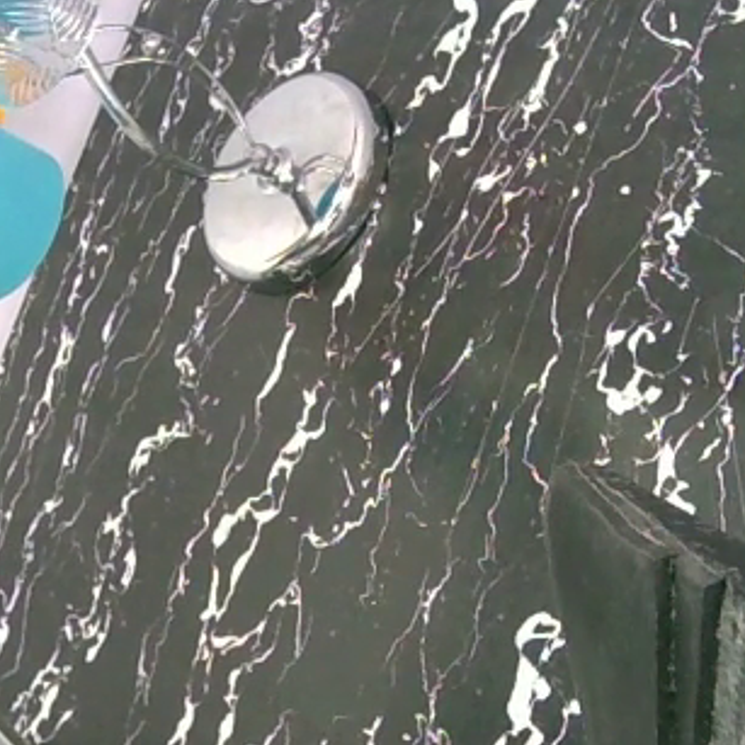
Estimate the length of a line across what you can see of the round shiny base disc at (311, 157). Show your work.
True size ≈ 13.7 cm
Edge pixels: (244, 283), (351, 84)
Size in the image = √((351 - 244)² + (283 - 84)²) = 226 px
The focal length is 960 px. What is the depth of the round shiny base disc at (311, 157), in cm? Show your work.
Depth = focal length × true size / size in the image = 960 × 13.7 / 226 = 58.2 cm
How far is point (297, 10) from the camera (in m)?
0.682
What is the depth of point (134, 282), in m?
0.715
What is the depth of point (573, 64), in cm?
49.4
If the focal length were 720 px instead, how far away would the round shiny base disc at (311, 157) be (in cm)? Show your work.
Depth = focal length × true size / size in the image = 720 × 13.7 / 226 = 43.6 cm
